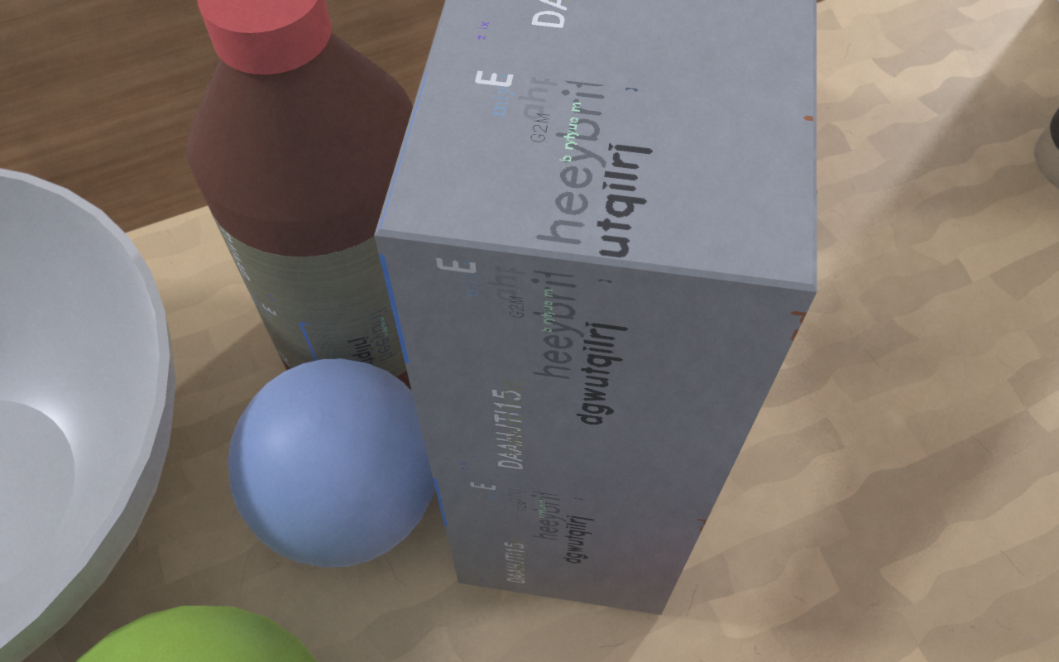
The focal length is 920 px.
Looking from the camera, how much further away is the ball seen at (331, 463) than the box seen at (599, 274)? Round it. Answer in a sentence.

Along the optical axis, the ball seen at (331, 463) is offset behind the box seen at (599, 274) by 5 inches.

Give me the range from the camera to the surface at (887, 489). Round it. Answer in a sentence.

From the lens, the surface at (887, 489) is about 13 inches away.

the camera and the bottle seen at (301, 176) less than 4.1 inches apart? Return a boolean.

False

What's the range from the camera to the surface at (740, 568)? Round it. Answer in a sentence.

The range from the camera to the surface at (740, 568) is 12 inches.

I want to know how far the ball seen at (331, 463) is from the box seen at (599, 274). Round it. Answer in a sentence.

The direct distance between the ball seen at (331, 463) and the box seen at (599, 274) works out to 6 inches.

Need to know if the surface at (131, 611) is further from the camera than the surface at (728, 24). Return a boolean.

True

